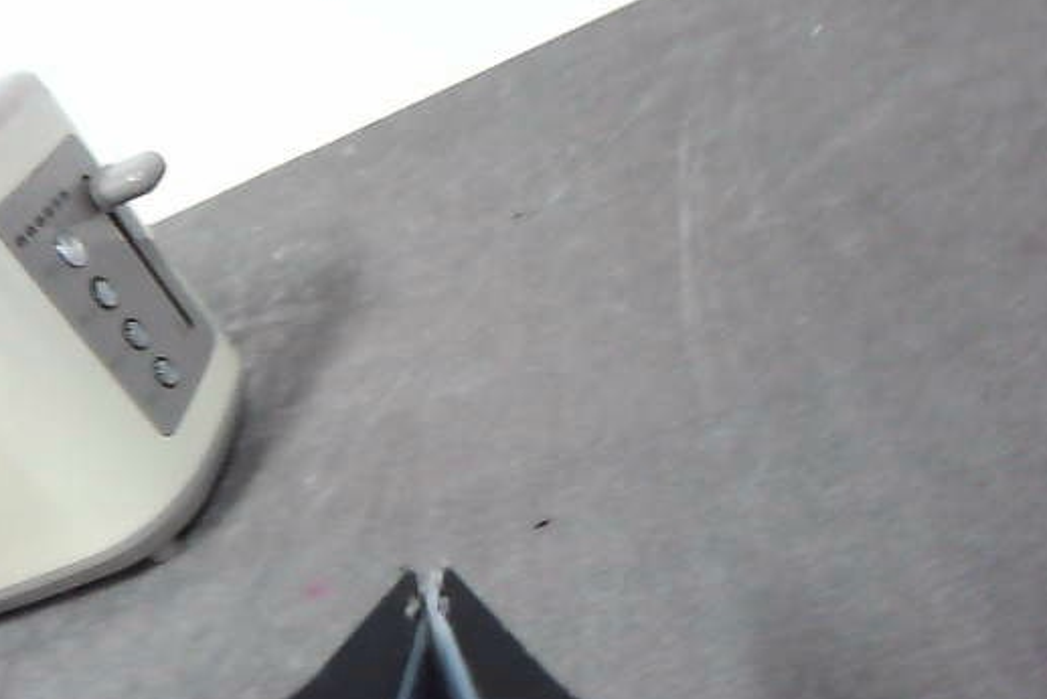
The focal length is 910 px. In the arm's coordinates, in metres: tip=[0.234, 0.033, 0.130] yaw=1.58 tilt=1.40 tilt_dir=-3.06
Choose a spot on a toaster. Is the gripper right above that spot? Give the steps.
Toaster: at (1, 385)
Going straight down, the gripper lands: below the picture
Gap right in the picture: about -0.174 m
Gap up in the picture: about 0.201 m
Picture right, in the arm's axes = (cos(yaw), sin(yaw)) = (cos(1.58), sin(1.58)) = (-0.009, 1.000)
Picture up, in the arm's axes = (-sin(yaw), cos(yaw)) = (-1.000, -0.009)
Move = gap right * picture right + gap up * picture up = -0.174 * (-0.009, 1.000) + 0.201 * (-1.000, -0.009) = (-0.199, -0.176) m
New position = tip + move = (0.234, 0.033) + (-0.199, -0.176) = (0.035, -0.143) m
Distance to move = sqrt((-0.199)^2 + (-0.176)^2) = 0.266 m
Lined up (within 0.02 m)? 0.266 >= 0.02, so no
